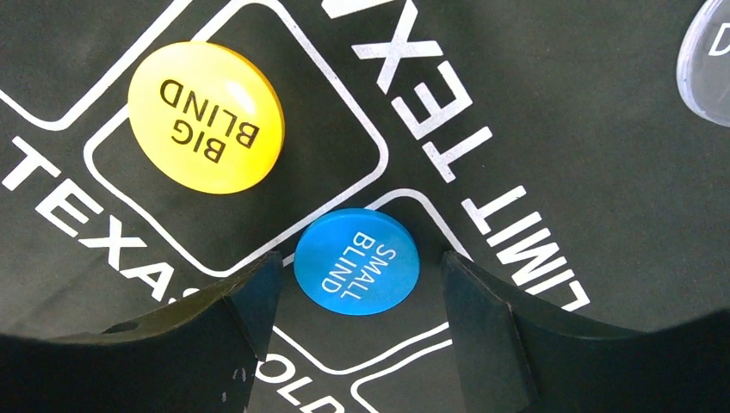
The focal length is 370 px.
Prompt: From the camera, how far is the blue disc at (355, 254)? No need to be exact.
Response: 15 centimeters

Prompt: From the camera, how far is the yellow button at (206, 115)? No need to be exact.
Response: 12 centimeters

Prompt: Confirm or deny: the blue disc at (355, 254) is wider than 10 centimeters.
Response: no

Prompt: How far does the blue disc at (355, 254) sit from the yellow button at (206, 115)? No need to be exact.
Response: 7 centimeters

